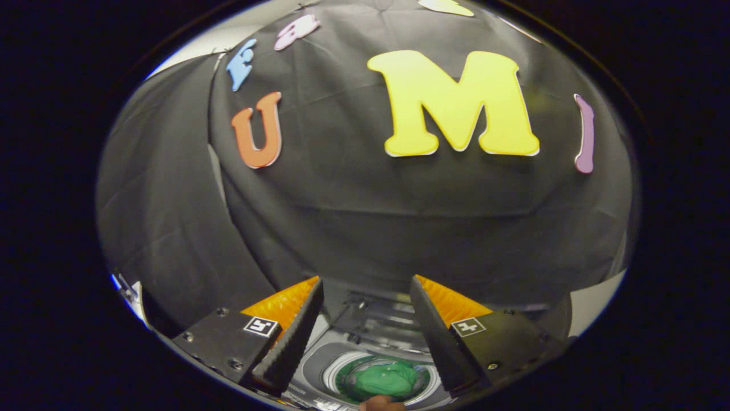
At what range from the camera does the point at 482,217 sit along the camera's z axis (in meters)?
0.41

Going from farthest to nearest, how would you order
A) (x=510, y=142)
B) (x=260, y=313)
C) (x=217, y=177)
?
1. (x=217, y=177)
2. (x=510, y=142)
3. (x=260, y=313)

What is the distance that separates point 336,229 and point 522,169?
581 mm

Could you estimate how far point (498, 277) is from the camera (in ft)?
1.49

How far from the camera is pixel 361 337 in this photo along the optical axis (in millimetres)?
288

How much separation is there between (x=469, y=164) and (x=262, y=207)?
75.4cm

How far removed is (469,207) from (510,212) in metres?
0.12

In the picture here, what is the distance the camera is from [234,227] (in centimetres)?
74.4

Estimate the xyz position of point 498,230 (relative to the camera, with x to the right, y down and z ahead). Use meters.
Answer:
(0.346, 0.069, 0.406)

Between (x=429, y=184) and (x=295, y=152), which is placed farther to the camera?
(x=295, y=152)

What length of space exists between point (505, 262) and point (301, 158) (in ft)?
2.42

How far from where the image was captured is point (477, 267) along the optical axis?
47.0cm

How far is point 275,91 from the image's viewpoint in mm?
433

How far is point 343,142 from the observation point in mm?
448

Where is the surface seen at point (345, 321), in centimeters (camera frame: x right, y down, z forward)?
(-5.2, 26.8, 30.8)

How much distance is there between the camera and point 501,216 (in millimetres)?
388

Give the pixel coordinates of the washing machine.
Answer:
[314, 373]

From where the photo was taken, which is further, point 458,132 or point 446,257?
point 446,257
